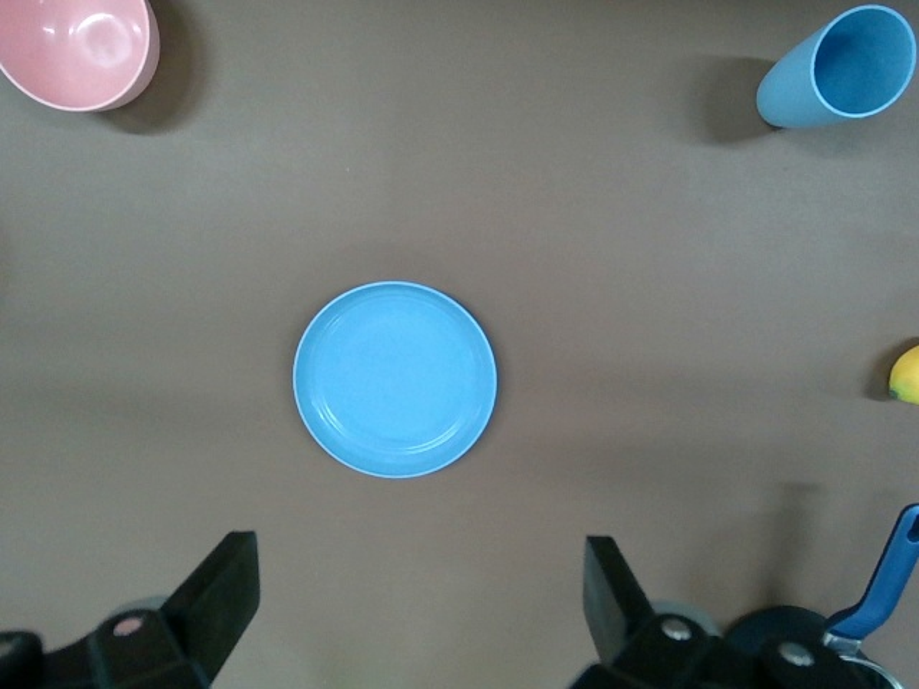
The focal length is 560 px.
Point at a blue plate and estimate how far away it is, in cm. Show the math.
Location: (394, 362)
Edge pixels: (293, 379), (496, 379)
Apparent span = 496 − 293 = 203 px
Physical span ≈ 19.9 cm
Depth = focal length × physical span / apparent span = 560 × 19.9 / 203 = 54.9 cm
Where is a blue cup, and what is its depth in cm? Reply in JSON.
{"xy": [853, 68], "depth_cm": 47.6}
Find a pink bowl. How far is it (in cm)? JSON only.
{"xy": [84, 56], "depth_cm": 49.4}
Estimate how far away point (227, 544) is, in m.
0.139
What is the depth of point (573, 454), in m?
0.582
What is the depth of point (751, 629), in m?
0.607
